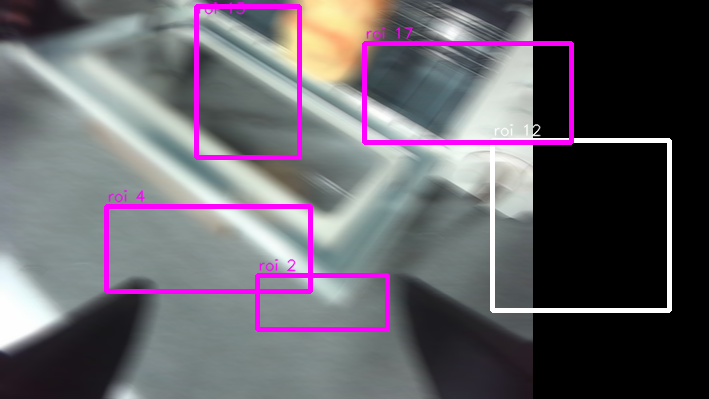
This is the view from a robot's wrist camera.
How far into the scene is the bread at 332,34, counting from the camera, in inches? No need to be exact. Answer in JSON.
{"answer_in": 10}

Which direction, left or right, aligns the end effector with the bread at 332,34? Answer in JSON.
{"answer": "right"}

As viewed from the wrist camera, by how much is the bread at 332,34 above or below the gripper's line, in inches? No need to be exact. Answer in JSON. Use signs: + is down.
{"down_in": -3}

